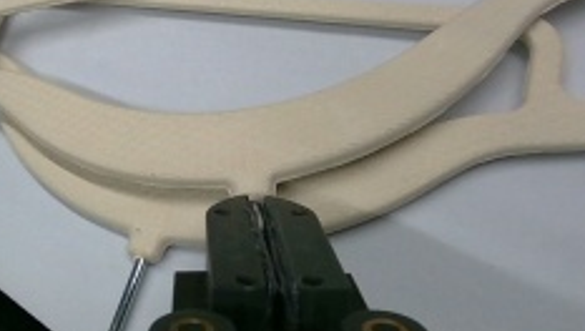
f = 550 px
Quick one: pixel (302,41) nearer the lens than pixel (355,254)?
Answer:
Nope.
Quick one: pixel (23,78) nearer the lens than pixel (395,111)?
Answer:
Nope.
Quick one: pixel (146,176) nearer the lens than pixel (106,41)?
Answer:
Yep.
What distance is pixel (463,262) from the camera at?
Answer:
The camera is 11.0 centimeters from pixel (463,262).
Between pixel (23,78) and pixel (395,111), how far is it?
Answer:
Estimated: 9.3 centimeters.
